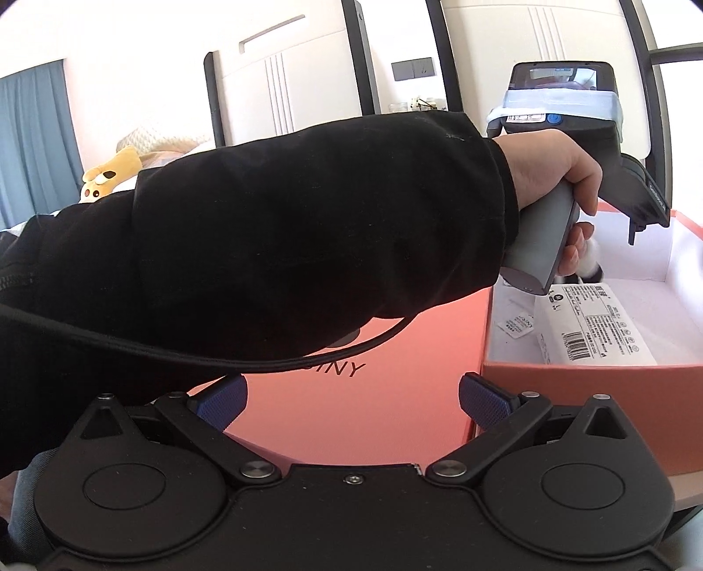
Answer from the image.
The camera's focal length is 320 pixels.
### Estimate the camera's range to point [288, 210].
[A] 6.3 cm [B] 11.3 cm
B

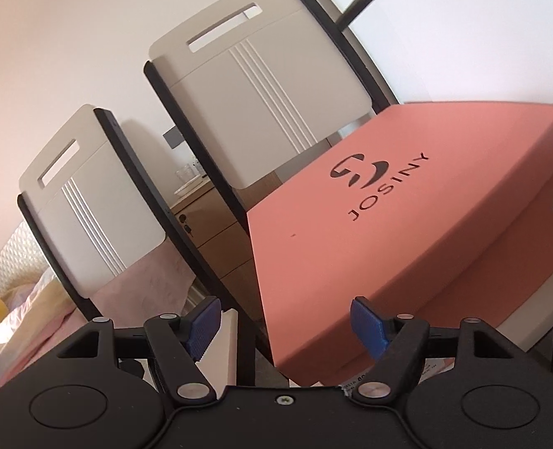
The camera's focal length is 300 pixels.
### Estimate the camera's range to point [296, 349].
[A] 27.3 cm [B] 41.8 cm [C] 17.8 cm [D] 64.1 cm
C

